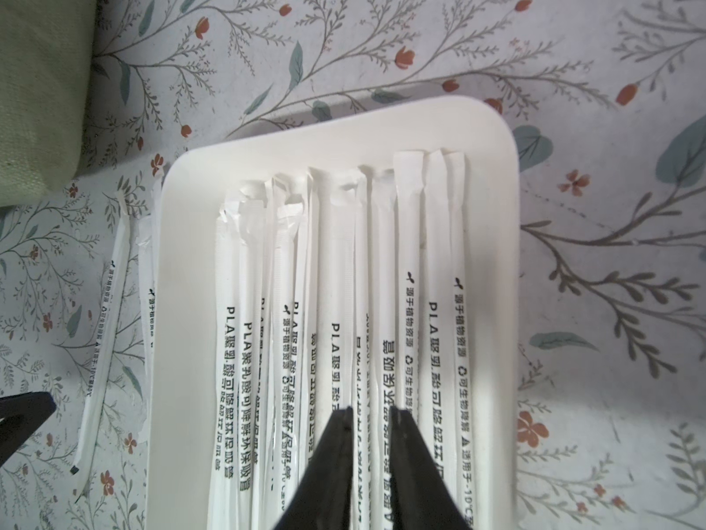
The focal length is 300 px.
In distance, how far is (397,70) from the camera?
0.524ft

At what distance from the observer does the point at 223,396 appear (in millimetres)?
192

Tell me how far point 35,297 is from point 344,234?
0.371 m

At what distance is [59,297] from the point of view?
310 millimetres

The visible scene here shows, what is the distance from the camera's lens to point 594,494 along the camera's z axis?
0.117 meters

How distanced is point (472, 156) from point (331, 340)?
0.114 metres

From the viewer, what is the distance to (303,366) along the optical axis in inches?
6.75

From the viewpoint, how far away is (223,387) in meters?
0.190

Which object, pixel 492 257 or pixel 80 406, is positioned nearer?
pixel 492 257

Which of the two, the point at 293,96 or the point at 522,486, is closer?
the point at 522,486

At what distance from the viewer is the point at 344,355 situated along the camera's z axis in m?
0.162

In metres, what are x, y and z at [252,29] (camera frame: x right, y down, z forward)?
(-0.069, -0.153, 0.208)

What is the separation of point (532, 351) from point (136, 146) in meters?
0.326

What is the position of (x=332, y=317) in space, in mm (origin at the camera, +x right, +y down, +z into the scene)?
(-11, 27, 167)

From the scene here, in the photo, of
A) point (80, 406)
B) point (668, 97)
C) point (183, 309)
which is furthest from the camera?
point (80, 406)

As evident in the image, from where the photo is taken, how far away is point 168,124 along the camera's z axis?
9.65 inches

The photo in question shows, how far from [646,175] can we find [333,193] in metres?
0.141
